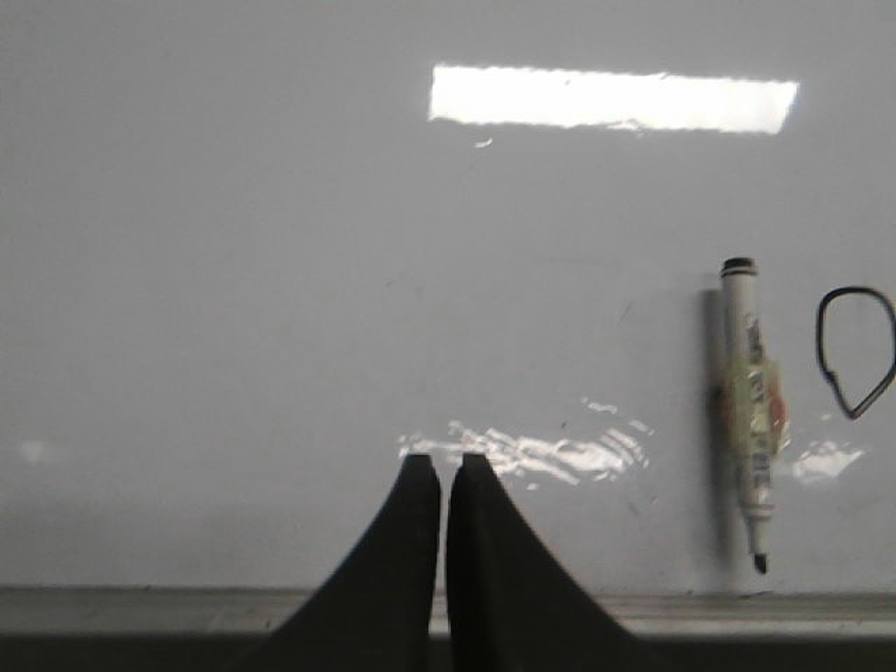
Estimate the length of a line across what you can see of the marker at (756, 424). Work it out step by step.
True size ≈ 11.4 cm
Endpoints: (734, 258), (769, 520)
Size in pixels = √((769 − 734)² + (520 − 258)²) = 264 px
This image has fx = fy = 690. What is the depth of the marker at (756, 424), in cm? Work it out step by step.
Depth = focal length × true size / size in pixels = 690 × 11.4 / 264 = 29.8 cm
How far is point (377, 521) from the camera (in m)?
0.09
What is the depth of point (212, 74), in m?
0.34
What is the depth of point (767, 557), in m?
0.30
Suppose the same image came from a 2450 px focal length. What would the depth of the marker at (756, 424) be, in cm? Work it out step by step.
Depth = focal length × true size / size in pixels = 2450 × 11.4 / 264 = 105.8 cm
